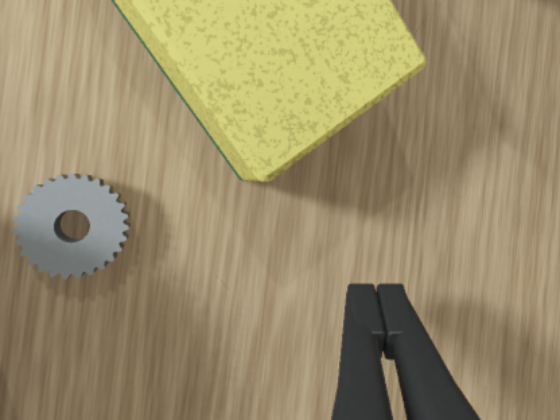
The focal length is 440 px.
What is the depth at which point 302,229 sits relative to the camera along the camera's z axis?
0.560 ft

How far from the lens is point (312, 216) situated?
171mm

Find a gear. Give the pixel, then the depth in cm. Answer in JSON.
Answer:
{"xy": [50, 234], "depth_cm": 14.2}

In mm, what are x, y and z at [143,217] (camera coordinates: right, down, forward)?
(-47, 2, 157)

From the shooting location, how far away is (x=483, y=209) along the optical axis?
0.190 metres

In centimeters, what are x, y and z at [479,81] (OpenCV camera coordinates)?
(8.6, -5.6, 18.5)

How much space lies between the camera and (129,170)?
154mm

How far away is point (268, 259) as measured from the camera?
0.168 meters

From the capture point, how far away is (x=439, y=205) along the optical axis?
18.4 centimetres

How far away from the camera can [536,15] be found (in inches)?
7.49

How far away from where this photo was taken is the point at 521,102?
7.52 inches
